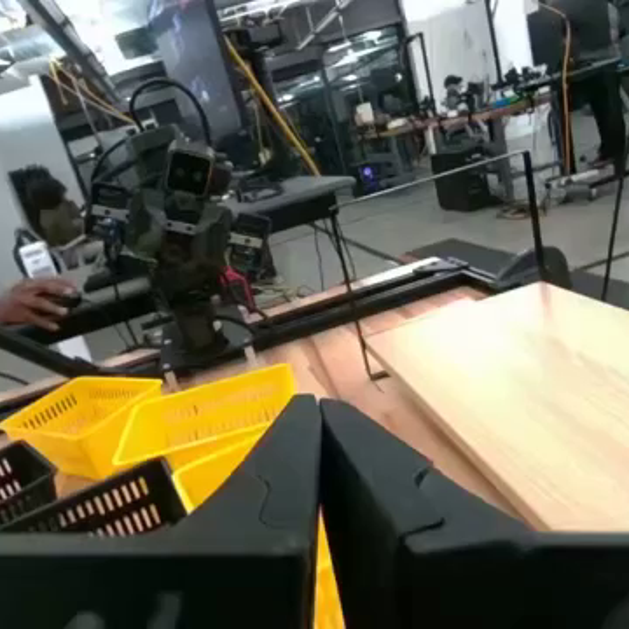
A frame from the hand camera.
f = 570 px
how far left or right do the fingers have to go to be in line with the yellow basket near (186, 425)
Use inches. Left: 3.4in.
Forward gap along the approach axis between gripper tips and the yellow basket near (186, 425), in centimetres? Around 34.8cm.
